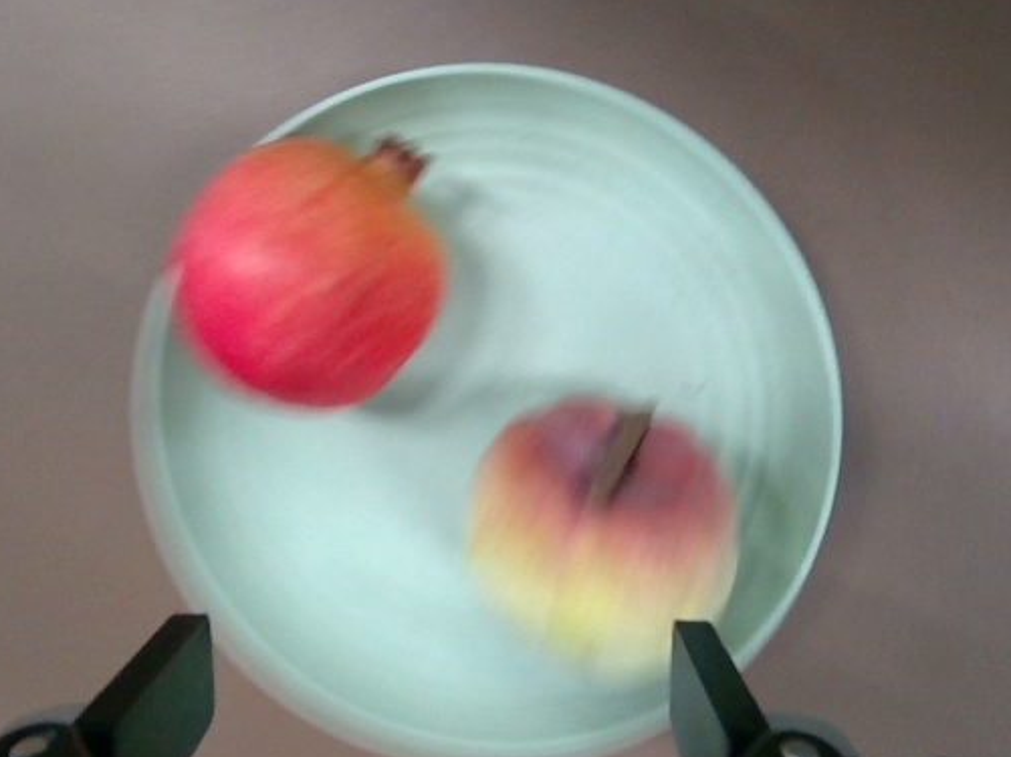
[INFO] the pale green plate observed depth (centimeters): 26.0
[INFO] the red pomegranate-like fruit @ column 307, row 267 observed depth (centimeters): 20.2
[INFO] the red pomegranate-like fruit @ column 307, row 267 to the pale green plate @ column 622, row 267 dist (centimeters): 10.8
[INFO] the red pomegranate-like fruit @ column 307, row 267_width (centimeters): 7.5
